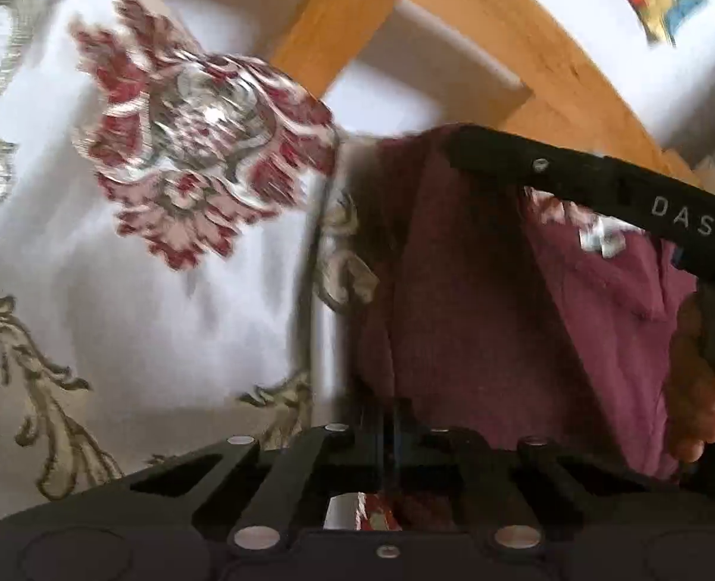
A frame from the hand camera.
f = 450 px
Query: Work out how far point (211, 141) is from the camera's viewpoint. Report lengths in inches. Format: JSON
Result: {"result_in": 7.8}
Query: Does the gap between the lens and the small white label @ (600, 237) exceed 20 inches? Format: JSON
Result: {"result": false}
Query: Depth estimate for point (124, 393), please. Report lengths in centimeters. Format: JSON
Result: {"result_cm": 13.8}
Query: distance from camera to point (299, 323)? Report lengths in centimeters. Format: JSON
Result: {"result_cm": 18.7}
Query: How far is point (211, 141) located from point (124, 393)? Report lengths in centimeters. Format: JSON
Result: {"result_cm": 12.4}
